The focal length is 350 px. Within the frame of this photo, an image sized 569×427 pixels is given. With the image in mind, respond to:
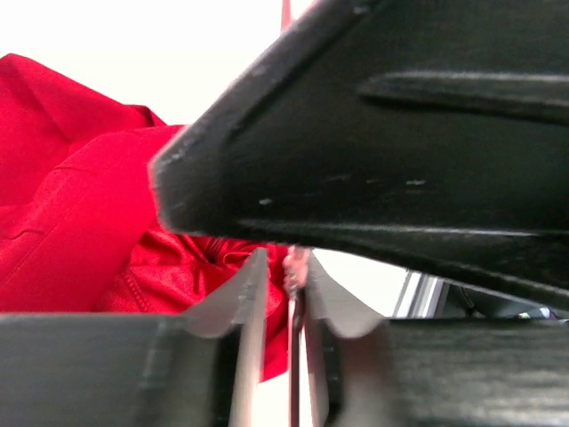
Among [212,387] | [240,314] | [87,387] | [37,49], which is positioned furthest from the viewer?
[37,49]

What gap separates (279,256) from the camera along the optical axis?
26.2 cm

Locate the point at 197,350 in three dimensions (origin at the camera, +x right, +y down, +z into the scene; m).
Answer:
(-0.011, 0.017, 0.044)

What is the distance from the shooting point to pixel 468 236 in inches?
1.92

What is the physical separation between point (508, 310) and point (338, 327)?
0.32m

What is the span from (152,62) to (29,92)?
140mm

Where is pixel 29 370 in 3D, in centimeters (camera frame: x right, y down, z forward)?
(-2.3, 1.4, 3.1)

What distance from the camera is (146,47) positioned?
378 mm

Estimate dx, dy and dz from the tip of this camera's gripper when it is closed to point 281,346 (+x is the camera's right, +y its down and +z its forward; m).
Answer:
(-0.003, 0.075, 0.097)

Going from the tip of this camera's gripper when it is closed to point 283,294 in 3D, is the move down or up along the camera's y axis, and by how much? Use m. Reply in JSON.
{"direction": "down", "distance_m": 0.039}

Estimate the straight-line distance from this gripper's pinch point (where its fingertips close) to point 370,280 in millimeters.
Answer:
203

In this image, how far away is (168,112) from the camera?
0.34 metres

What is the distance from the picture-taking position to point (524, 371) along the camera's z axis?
31 millimetres

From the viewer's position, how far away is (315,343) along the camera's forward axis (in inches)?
3.12

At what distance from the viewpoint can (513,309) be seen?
0.32 meters

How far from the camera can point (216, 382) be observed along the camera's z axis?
5.5cm

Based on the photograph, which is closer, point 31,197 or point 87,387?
point 87,387

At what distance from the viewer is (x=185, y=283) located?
23.1 centimetres

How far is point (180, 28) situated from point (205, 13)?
5.0 centimetres

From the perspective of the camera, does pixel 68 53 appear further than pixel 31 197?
Yes

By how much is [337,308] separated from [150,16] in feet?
1.47

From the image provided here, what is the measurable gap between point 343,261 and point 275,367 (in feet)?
0.40

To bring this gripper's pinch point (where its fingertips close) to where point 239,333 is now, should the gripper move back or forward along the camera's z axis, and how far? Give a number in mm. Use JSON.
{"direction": "back", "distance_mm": 83}

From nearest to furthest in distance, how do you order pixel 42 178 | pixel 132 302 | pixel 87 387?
pixel 87 387 < pixel 132 302 < pixel 42 178

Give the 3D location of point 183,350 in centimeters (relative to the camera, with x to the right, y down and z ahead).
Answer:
(-1.3, 1.6, 4.2)

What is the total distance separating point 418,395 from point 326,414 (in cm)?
5.0
